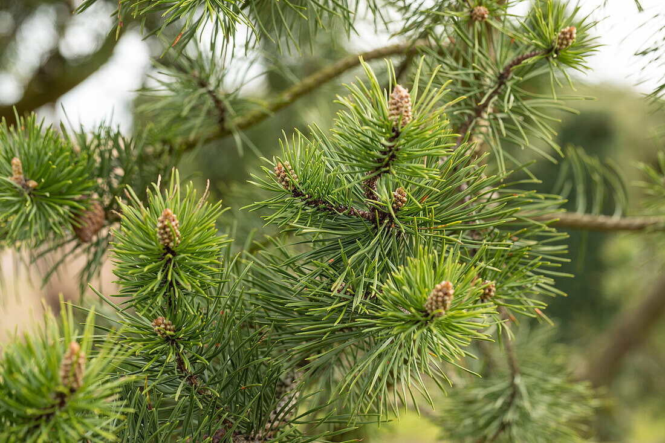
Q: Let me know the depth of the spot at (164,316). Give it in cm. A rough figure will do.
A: Around 33 cm
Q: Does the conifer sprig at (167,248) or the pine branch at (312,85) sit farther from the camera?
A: The pine branch
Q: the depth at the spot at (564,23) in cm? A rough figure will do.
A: Around 37 cm
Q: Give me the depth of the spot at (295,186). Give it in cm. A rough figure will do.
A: Around 32 cm
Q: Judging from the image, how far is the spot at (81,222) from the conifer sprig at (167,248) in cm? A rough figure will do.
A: Around 15 cm
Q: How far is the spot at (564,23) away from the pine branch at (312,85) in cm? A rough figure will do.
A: Around 32 cm
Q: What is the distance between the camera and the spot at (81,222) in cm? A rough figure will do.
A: Around 43 cm
